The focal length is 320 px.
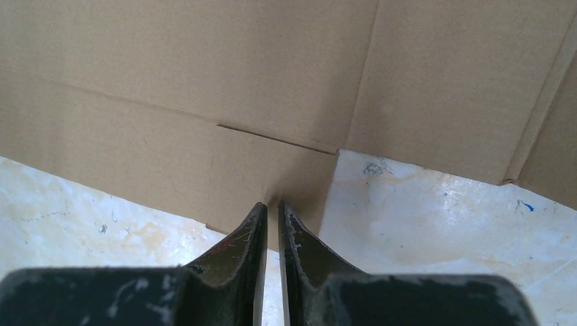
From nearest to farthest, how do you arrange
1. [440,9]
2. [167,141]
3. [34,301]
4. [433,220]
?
[34,301] → [440,9] → [433,220] → [167,141]

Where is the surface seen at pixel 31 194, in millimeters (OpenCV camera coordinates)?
(-175, 21, 210)

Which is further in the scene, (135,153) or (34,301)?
(135,153)

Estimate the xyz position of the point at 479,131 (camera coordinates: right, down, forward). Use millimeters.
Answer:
(70, -11, 117)

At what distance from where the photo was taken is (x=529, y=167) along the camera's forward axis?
0.12 meters

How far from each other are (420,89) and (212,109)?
0.09 m

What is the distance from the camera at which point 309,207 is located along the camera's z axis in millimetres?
148

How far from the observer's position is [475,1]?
0.11 metres

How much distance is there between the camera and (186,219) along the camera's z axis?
0.572 feet

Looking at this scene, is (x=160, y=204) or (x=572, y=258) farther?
(x=160, y=204)

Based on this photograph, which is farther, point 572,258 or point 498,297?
point 572,258

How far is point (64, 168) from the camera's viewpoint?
192 millimetres

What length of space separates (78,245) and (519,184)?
0.823ft

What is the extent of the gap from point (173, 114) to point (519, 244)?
6.36 inches

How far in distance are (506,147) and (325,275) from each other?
0.09 metres

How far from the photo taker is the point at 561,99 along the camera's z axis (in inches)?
4.19

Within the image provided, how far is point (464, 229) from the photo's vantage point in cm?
13.1

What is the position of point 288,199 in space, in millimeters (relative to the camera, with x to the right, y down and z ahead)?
(0, 17, 150)

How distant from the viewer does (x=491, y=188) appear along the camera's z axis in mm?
123

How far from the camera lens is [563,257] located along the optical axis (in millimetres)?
123

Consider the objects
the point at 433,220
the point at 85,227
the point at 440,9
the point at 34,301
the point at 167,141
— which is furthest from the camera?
the point at 85,227

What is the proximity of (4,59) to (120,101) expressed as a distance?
8.4 centimetres

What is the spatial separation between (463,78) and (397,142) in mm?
32
